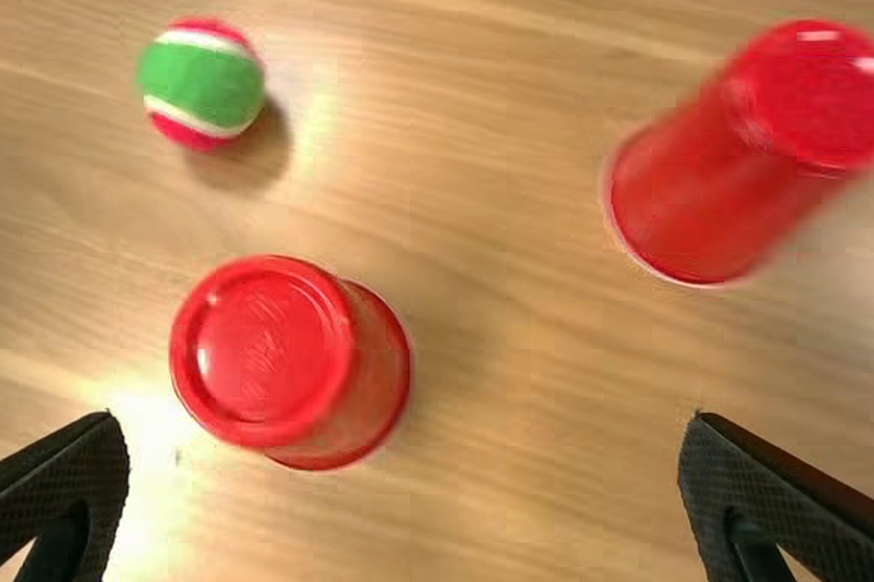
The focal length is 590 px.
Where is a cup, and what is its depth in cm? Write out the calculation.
Position in the image: (294, 365)
Edges: (255, 449), (326, 272)
Apparent size = sqrt((326 - 255)**2 + (449 - 272)**2) = 191 px
Physical size ~ 6.0 cm
Distance from the camera = focal length * physical size / apparent size = 590 * 6.0 / 191 = 18.5 cm
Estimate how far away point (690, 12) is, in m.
0.35
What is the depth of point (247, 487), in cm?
28.5
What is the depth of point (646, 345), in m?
0.30
